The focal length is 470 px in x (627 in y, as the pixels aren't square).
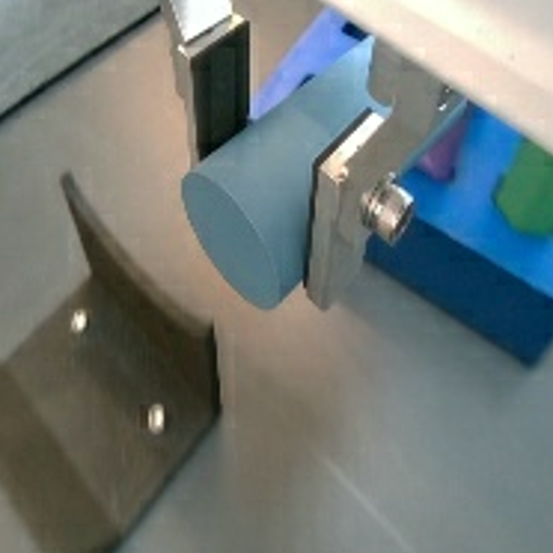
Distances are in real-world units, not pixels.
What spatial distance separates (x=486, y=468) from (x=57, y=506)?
0.778 ft

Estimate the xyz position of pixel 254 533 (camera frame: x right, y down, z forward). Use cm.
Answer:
(-1.2, 10.5, 24.7)

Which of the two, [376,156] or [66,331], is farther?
[66,331]

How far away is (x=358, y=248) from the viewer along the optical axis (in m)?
0.124

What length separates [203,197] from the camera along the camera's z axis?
0.132 metres

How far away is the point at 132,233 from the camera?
34.1 centimetres

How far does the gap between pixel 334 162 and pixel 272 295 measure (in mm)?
34

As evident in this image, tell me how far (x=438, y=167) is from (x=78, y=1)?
0.342 meters

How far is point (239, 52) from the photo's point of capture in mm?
133

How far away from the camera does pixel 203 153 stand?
0.142 m

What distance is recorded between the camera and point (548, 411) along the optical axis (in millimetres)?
290

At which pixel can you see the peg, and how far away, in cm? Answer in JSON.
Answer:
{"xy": [260, 212], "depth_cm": 12.2}

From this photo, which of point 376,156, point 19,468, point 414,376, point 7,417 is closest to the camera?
point 376,156

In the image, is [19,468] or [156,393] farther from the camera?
[156,393]

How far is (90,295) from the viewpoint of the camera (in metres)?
0.304

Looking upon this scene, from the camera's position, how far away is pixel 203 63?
0.418 ft

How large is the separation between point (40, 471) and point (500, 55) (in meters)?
0.249

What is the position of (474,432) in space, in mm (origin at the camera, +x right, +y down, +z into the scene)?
(119, 71, 282)
